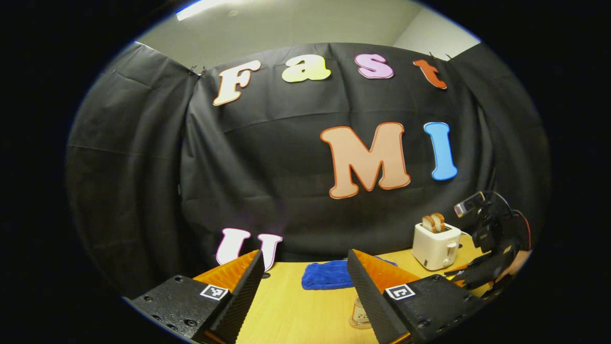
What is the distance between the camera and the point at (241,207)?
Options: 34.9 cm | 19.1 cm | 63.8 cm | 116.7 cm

63.8 cm

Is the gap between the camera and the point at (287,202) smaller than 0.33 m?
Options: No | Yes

No

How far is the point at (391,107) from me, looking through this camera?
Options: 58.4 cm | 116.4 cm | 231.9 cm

58.4 cm

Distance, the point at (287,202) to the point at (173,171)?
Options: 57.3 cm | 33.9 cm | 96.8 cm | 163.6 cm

57.3 cm

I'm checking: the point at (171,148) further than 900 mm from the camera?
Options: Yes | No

No

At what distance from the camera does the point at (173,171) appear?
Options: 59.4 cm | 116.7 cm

59.4 cm

